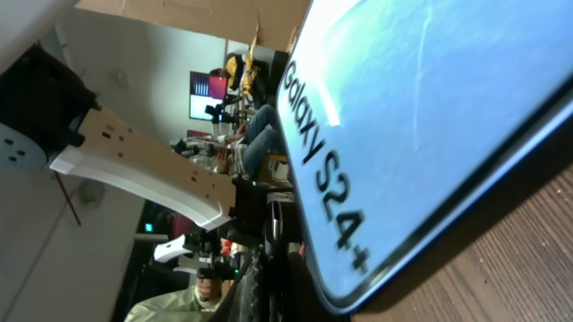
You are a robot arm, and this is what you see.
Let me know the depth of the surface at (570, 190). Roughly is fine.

14 cm

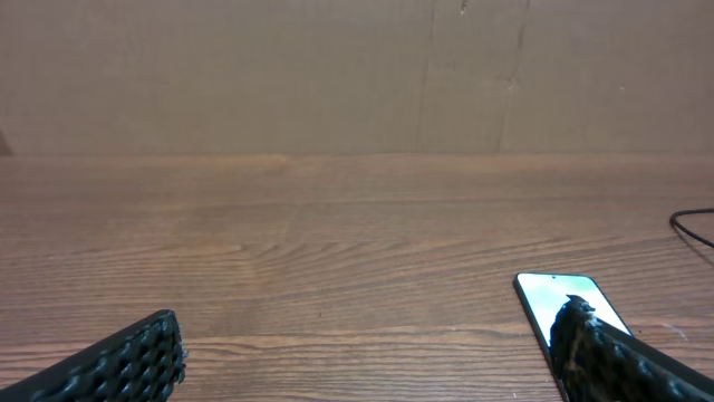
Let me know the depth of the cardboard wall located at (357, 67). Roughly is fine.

56 cm

